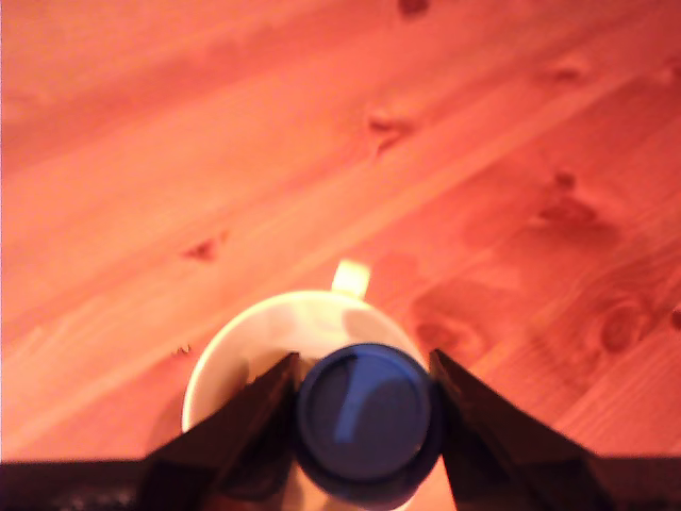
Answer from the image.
Need to know how much deeper point (x=75, y=38) is than the blue capsule seen at (x=365, y=423). Answer in mm. Format: JSON
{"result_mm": 219}
Need to know how much deeper point (x=488, y=267) is than point (x=415, y=481). Answer in mm. Format: JSON
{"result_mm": 181}
Need to know how much deeper point (x=383, y=26) is than point (x=219, y=490). Answer in mm. Format: JSON
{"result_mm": 304}
What depth would a depth sensor at the camera report for point (x=336, y=256), in mm? Format: JSON
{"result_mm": 275}
how far away is point (x=286, y=253) from the camera in this shot
Answer in mm. Format: JSON
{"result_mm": 271}
how far is it point (x=286, y=253) to the blue capsule seen at (x=365, y=423)
Answer in mm. Format: JSON
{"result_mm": 171}
